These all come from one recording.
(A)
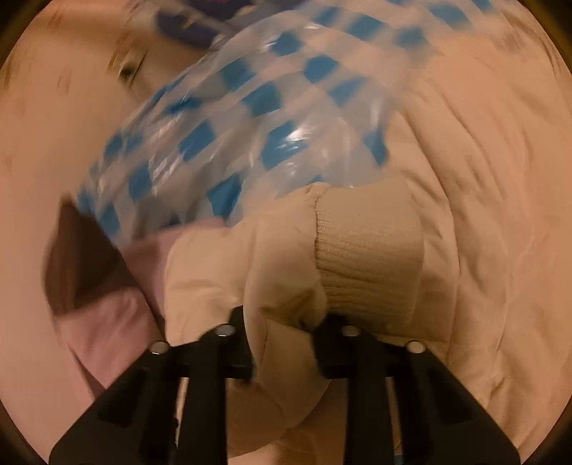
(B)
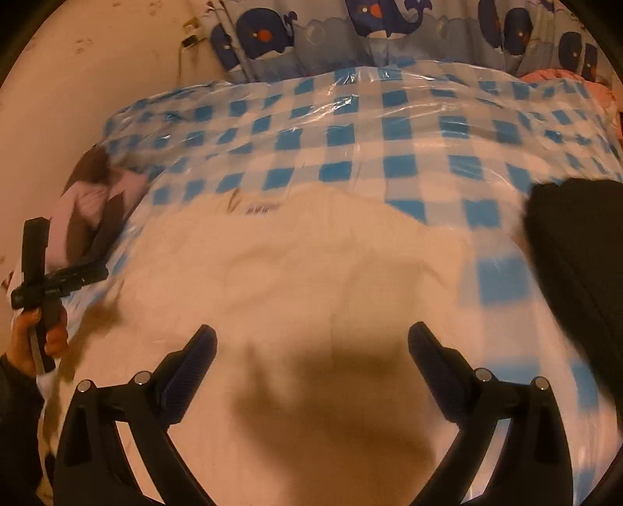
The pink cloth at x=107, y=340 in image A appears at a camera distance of 12.0 cm.
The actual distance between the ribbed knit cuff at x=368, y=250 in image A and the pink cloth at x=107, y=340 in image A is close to 19.5 cm.
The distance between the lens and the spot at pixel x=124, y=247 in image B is 44.4 cm.
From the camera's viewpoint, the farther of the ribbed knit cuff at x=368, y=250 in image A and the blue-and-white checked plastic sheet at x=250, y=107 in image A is the blue-and-white checked plastic sheet.
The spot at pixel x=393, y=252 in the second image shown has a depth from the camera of 26.4 cm.
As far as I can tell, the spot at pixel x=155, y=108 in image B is 54.7 cm from the camera.
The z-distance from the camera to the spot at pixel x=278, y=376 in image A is 7.0 cm.
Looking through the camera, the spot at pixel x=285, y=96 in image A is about 23.6 cm away.
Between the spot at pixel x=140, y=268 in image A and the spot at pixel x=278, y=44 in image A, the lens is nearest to the spot at pixel x=140, y=268 in image A.
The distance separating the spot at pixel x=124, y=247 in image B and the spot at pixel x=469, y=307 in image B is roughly 65.9 cm.
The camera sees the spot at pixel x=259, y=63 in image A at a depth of 27.8 cm.
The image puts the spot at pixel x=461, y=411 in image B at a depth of 5.7 cm.
